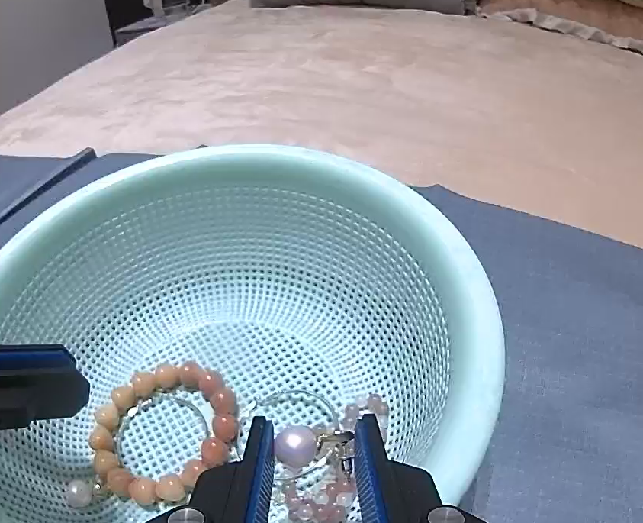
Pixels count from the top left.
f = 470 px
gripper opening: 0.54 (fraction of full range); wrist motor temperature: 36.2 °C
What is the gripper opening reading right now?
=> The gripper opening reads 0.54 of its full range.
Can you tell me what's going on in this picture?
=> A robot gripper is reaching into a pale green mesh basket holding beaded jewellery, with a bed in the background.
Who's farther from the camera here, the point at [185, 13] or the point at [447, 5]?
=> It would be the point at [185, 13].
What depth does the camera see the point located at [294, 445] at? A rough figure will do.
=> Close to 7 inches.
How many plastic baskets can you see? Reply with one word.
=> One
Say how far the point at [115, 489] is from the point at [185, 13]. A rough figure will do.
=> Roughly 65 inches.
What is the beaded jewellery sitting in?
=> A pale green plastic basket.
Depth to the small white pearl located at [77, 492], please. A rough figure will do.
=> About 6 inches from the camera.
